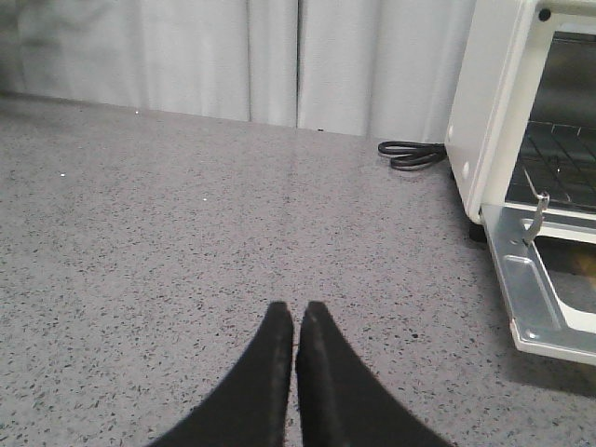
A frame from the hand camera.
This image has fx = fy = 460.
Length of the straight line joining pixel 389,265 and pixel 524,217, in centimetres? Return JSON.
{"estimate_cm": 11.1}

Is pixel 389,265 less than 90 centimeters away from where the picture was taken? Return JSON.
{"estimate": true}

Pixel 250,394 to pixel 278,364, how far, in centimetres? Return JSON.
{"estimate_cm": 1.0}

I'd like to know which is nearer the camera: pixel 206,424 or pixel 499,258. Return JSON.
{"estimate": "pixel 206,424"}

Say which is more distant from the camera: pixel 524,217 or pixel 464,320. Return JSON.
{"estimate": "pixel 524,217"}

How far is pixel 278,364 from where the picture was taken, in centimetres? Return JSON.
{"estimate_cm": 8.2}

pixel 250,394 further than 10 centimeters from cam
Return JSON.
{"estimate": false}

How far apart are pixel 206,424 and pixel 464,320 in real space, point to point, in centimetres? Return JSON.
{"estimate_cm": 27.8}

